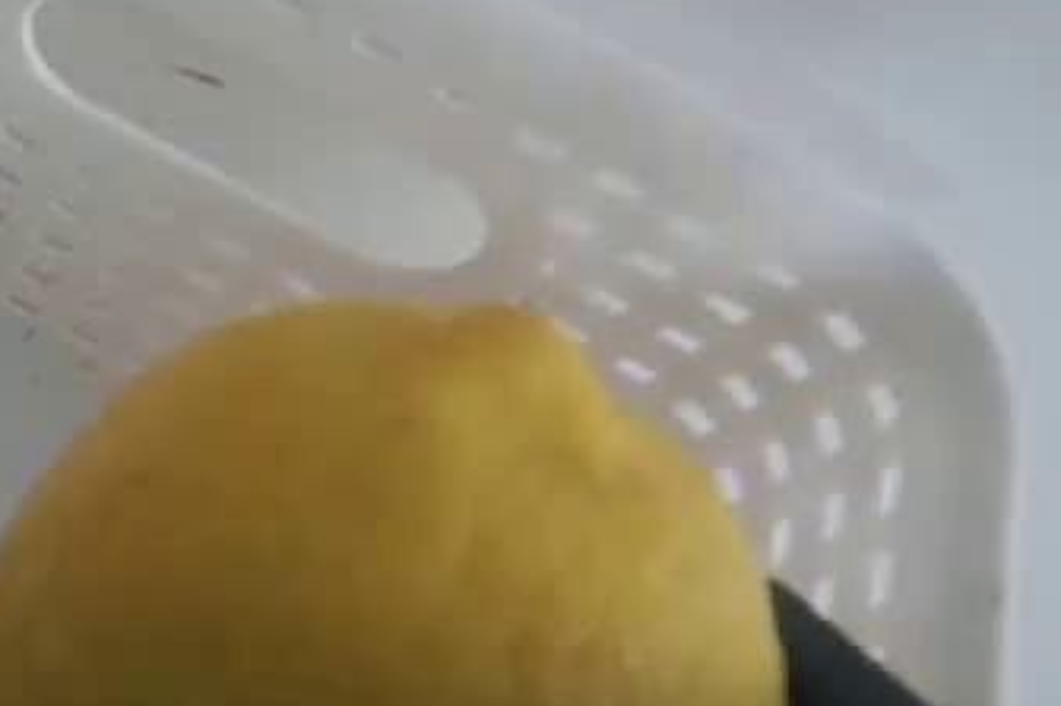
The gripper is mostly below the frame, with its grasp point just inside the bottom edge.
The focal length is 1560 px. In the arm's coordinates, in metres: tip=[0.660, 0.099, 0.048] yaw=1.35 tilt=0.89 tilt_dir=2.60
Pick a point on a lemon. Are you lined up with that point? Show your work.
Lemon: at (359, 701)
Going straight down, the gripper lands at: (339, 694)
Gap right in the image ≈ -0.016 m
Gap up in the image ≈ -0.009 m
Image right, in the arm's axes = (cos(yaw), sin(yaw)) = (cos(1.35), sin(1.35)) = (0.219, 0.976)
Image up, in the arm's axes = (-sin(yaw), cos(yaw)) = (-0.976, 0.219)
Move = gap right × image right + gap up × image up = -0.016 × (0.219, 0.976) + (-0.009) × (-0.976, 0.219) = (0.005, -0.018) m
Target = tip + move = (0.660, 0.099) + (0.005, -0.018) = (0.665, 0.081) m
Distance to move = √(0.005² + (-0.018)²) = 0.019 m
Lined up (within 0.02 m)? 0.019 < 0.02, so yes
